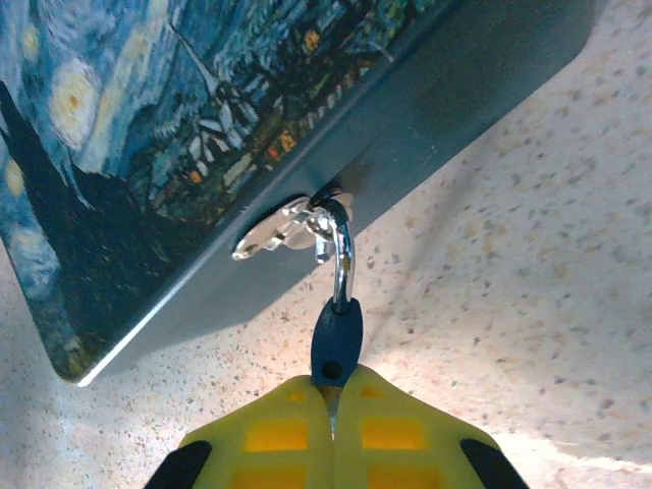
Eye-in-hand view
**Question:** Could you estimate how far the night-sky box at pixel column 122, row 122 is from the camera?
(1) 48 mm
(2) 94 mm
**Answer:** (2) 94 mm

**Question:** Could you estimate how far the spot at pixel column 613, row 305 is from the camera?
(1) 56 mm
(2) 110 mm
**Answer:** (2) 110 mm

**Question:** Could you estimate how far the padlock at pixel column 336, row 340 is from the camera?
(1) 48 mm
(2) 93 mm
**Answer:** (2) 93 mm

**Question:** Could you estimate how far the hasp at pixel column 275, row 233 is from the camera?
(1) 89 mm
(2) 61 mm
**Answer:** (1) 89 mm

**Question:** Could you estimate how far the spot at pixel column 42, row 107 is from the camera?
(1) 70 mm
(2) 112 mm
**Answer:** (2) 112 mm

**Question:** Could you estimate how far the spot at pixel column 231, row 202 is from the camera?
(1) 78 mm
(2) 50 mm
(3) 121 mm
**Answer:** (1) 78 mm

